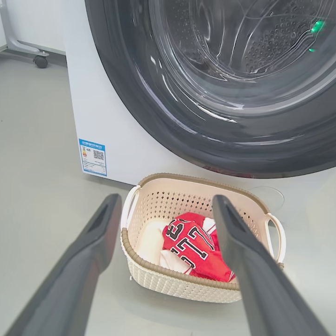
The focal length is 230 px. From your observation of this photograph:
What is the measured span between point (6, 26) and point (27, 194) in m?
0.89

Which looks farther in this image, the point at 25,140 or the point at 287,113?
the point at 25,140

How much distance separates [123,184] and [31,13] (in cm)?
87.5

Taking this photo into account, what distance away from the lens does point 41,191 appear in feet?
1.71

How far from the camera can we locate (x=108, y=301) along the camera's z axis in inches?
15.97

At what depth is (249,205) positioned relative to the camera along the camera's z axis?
462mm

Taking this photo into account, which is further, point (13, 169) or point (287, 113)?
point (13, 169)

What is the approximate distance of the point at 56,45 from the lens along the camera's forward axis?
1.00m

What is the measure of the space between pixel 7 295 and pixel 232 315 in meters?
0.42

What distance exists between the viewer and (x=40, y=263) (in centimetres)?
41.7

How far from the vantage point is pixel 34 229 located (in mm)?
457

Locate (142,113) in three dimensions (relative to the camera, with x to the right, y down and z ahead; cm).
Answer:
(-4.7, -10.1, 43.6)

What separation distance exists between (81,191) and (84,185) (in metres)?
0.02

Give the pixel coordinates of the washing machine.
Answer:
(114,117)

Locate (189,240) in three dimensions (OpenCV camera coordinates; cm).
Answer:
(4.0, 13.2, 41.3)

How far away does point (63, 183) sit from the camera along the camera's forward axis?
21.76 inches

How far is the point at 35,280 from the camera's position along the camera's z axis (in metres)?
0.39

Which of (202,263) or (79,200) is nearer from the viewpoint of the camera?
(202,263)
